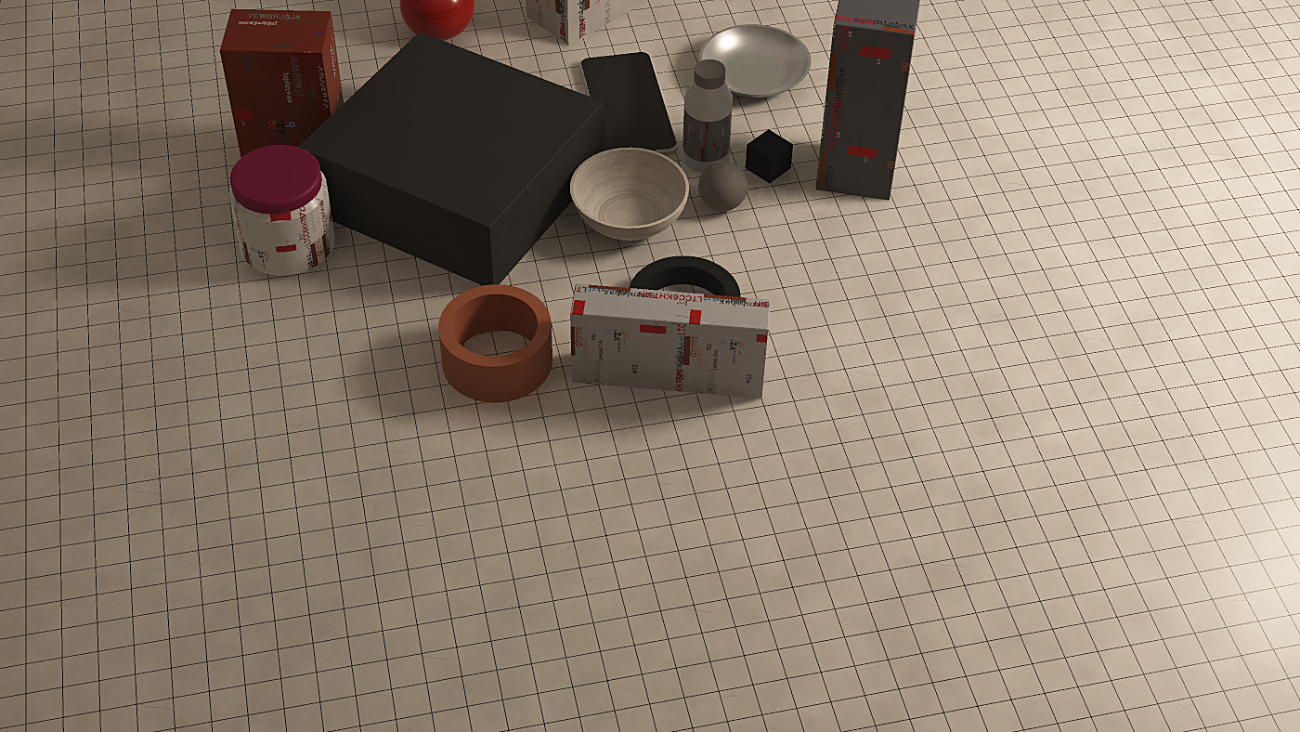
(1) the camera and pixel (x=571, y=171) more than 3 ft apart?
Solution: Yes.
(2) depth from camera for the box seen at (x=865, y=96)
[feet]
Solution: 5.7 ft.
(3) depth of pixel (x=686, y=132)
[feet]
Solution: 6.0 ft.
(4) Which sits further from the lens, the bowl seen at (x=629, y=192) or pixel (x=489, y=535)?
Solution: The bowl seen at (x=629, y=192).
